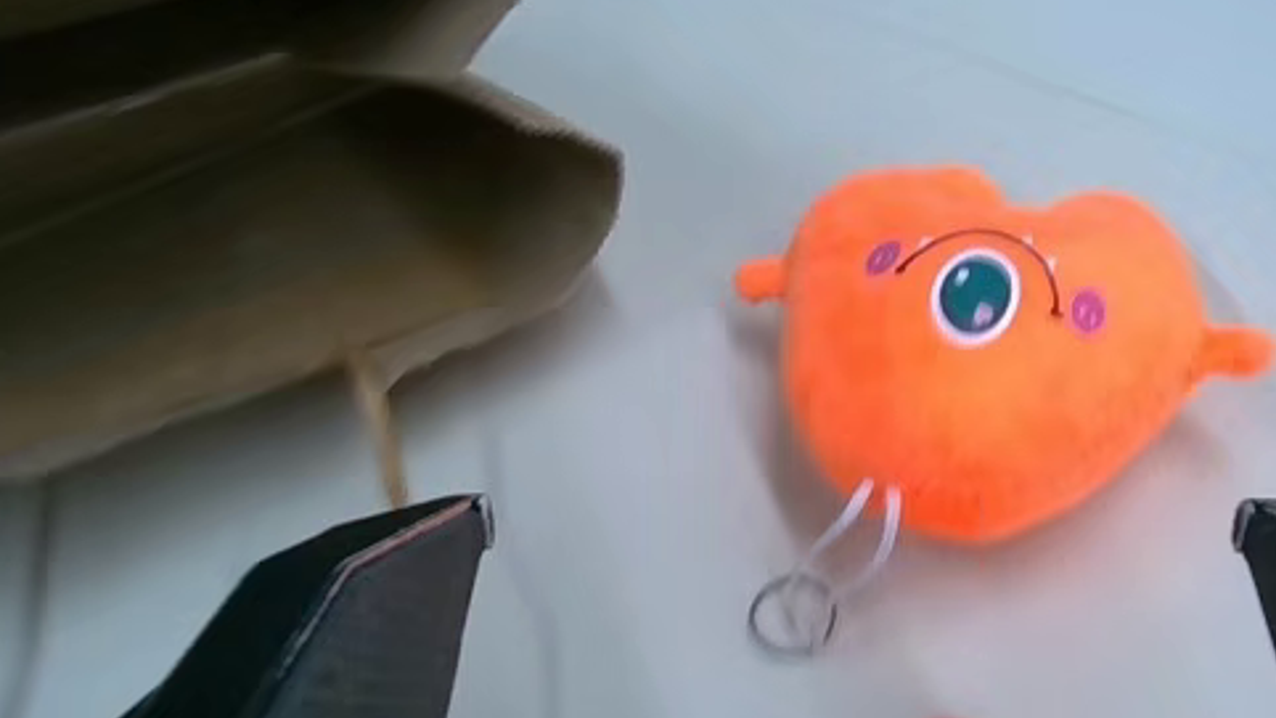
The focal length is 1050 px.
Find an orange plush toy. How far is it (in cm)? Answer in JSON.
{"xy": [988, 353], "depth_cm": 18.5}
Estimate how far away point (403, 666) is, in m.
0.081
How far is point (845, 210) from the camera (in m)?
0.216
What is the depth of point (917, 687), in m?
0.188
